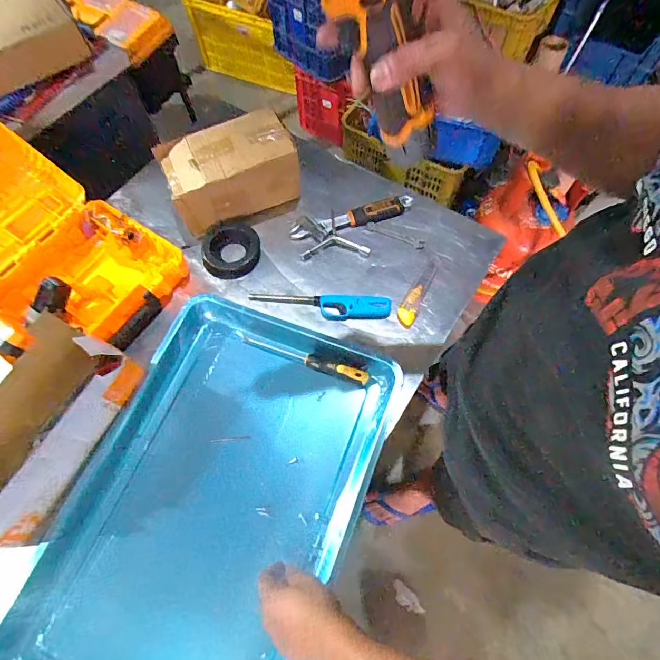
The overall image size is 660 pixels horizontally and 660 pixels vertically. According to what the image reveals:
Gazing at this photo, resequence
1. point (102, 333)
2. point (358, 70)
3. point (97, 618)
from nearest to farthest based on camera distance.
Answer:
1. point (358, 70)
2. point (97, 618)
3. point (102, 333)

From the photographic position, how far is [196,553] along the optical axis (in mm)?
612

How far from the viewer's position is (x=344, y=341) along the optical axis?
2.339 feet

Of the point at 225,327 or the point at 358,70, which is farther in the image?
the point at 225,327

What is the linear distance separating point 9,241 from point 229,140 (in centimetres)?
45.3

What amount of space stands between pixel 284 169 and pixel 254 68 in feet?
5.45

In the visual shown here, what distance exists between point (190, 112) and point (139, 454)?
1.20m

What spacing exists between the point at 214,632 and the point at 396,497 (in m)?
0.78

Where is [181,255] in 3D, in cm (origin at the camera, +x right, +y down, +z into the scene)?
(-28.0, -14.0, 76.2)

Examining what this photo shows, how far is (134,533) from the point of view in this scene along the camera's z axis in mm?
602

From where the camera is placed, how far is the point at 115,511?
23.69 inches

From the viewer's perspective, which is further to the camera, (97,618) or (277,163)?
(277,163)

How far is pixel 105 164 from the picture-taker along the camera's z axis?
1.08 metres

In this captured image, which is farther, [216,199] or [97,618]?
[216,199]

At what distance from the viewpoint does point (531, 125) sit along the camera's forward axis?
1.242 ft

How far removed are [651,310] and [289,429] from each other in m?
0.54

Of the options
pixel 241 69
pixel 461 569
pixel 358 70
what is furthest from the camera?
pixel 241 69

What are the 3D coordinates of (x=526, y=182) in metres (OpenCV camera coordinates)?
(0.538, -0.405, 1.111)

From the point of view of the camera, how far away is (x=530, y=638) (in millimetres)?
1117

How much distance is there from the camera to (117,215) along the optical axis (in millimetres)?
783

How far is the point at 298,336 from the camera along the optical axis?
0.69 metres

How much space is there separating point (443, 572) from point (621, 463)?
3.959 ft

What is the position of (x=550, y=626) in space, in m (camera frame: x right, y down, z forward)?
(0.610, 0.819, 1.121)
